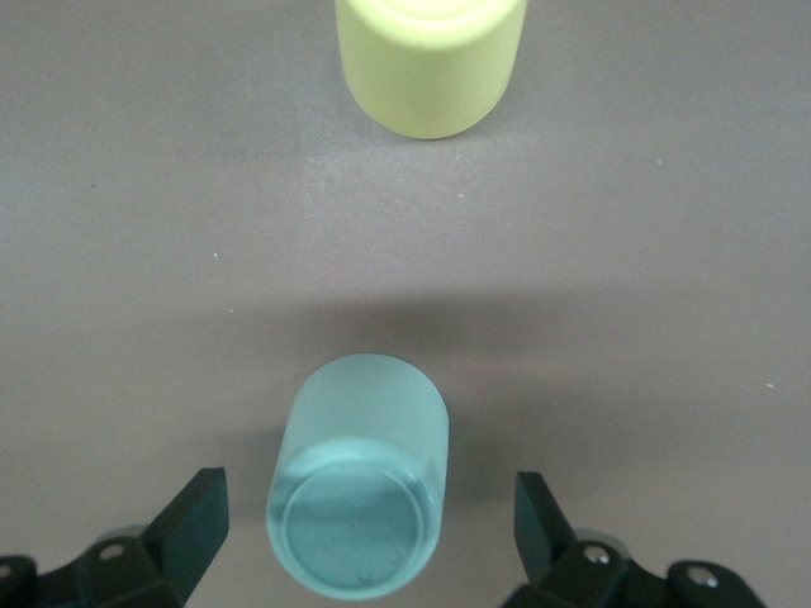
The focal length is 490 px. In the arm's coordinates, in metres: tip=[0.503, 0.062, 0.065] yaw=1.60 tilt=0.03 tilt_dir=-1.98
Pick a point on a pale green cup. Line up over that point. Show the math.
Pale green cup: at (361, 487)
Spot straight below the gripper: (376, 484)
Offset right in the image ≈ -0.003 m
Offset up in the image ≈ 0.005 m
Image right, in the arm's axes = (cos(yaw), sin(yaw)) = (cos(1.60), sin(1.60)) = (-0.029, 1.000)
Image up, in the arm's axes = (-sin(yaw), cos(yaw)) = (-1.000, -0.029)
Move = offset right · image right + offset up · image up = -0.003 · (-0.029, 1.000) + 0.005 · (-1.000, -0.029) = (-0.005, -0.003) m
Goal = tip + move = (0.503, 0.062) + (-0.005, -0.003) = (0.498, 0.059) m
Distance to move = √((-0.005)² + (-0.003)²) = 0.006 m
Lined up before the move (within 0.02 m)? 0.006 < 0.02, so yes
